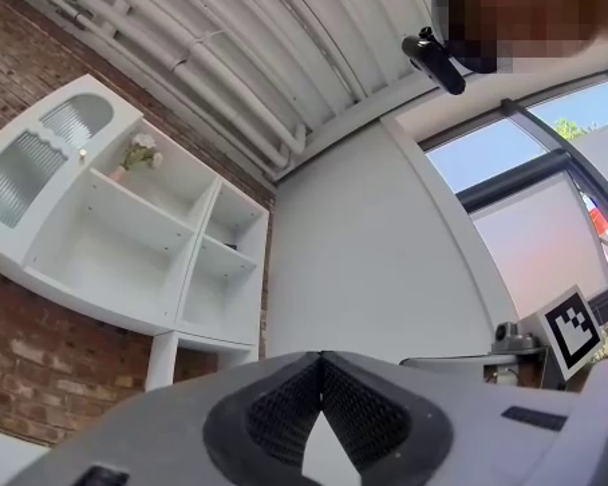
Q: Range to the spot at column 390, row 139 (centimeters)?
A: 128.0 cm
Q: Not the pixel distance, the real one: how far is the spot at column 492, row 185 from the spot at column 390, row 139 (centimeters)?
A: 75.6 cm
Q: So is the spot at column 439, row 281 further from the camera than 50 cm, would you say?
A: yes
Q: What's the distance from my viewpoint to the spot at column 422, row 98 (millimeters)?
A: 1275 mm
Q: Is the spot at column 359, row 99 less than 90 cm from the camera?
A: no
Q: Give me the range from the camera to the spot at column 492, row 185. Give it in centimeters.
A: 95.3 cm
